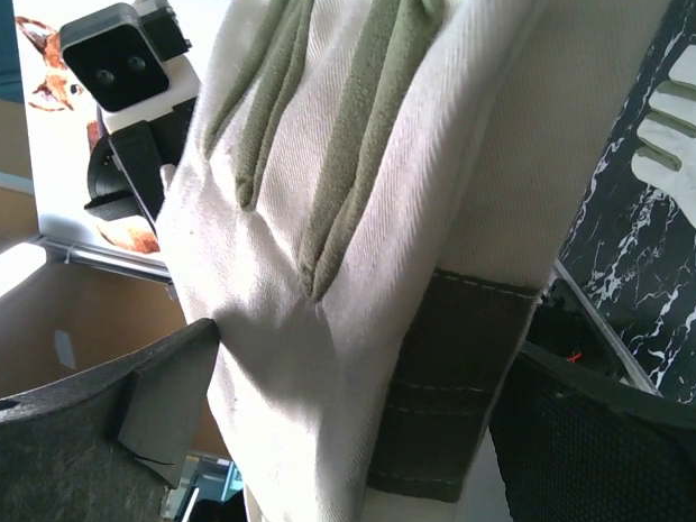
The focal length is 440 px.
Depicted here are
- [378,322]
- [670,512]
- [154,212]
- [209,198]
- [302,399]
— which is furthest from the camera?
[154,212]

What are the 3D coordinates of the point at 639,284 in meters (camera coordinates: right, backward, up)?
(0.324, -0.481, -0.026)

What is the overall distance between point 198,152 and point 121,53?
0.441 feet

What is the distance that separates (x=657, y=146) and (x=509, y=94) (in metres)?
0.53

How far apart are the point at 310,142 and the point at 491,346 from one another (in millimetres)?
60

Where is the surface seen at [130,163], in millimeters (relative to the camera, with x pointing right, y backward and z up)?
(-111, -226, 50)

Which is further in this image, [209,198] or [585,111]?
[209,198]

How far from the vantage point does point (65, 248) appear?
0.88 meters

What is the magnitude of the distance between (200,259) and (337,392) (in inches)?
2.65

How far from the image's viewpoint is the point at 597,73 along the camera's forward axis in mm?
72

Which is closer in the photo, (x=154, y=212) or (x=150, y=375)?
(x=150, y=375)

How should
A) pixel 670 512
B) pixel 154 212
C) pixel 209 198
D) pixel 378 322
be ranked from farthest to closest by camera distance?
pixel 154 212 > pixel 209 198 > pixel 378 322 > pixel 670 512

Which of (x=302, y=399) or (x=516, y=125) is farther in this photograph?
(x=302, y=399)

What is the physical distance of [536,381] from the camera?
0.10m

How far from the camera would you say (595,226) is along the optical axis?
23.38 inches

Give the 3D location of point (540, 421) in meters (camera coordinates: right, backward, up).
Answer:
(0.042, -0.095, -0.035)

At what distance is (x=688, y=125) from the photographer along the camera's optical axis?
0.45 meters

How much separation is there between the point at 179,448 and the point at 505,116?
0.360 ft

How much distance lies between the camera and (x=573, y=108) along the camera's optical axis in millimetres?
74

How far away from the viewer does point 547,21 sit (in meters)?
0.07

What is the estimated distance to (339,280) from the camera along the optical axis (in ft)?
0.32

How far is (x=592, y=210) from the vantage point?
2.002 feet

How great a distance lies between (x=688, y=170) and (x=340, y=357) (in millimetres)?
499
